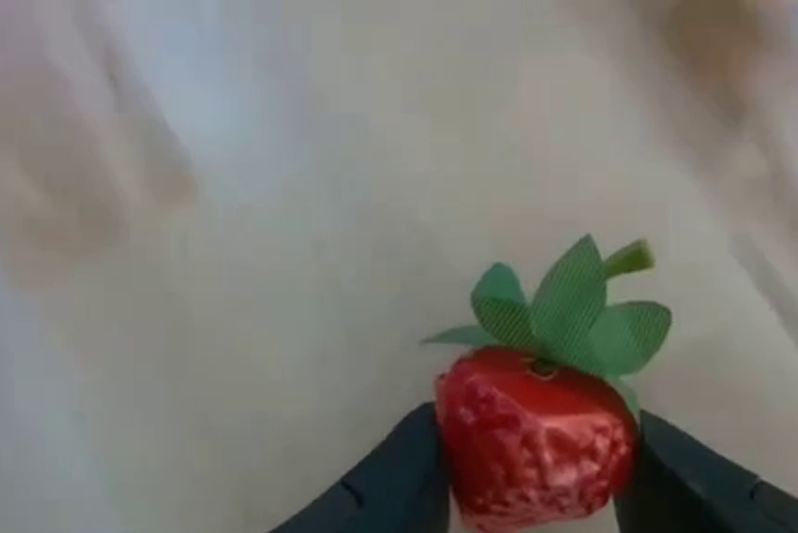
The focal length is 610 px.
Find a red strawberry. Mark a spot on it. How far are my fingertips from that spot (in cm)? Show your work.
Where the fingertips would meet: pixel (545, 433), depth ≈ 10.9 cm
Red strawberry: pixel (537, 422), depth ≈ 8.6 cm
Ahead = object depth − fingertip depth = 8.6 − 10.9 = -2.3 cm
Right of the fingertips ≈ -0.3 cm
Down from the fingertips ≈ -0.6 cm
Distance = √(ahead² + right² + down²) = √((-2.3)² + (-0.3)² + (-0.6)²) = 2.4 cm
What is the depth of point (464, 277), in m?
0.121
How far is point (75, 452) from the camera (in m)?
0.117
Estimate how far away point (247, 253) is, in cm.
12.2
